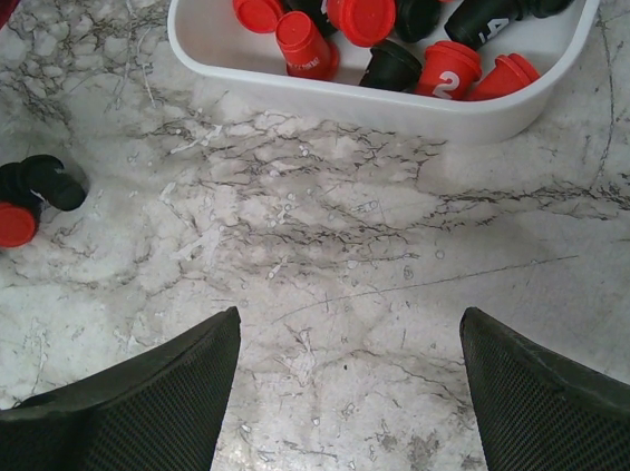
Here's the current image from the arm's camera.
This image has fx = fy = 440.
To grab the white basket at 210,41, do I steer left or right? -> left
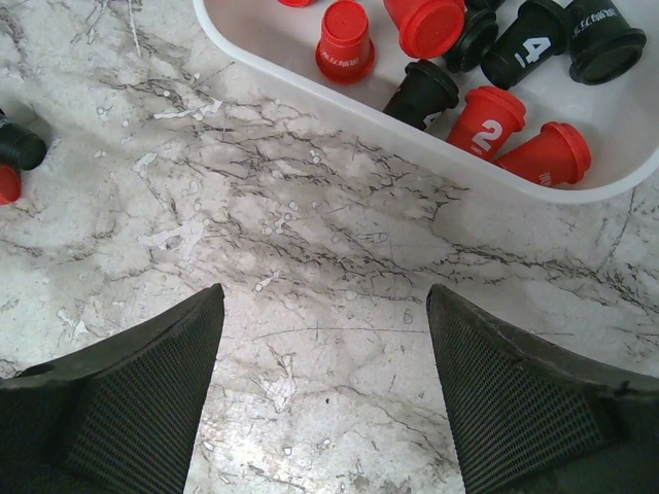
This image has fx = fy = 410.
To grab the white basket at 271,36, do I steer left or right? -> left
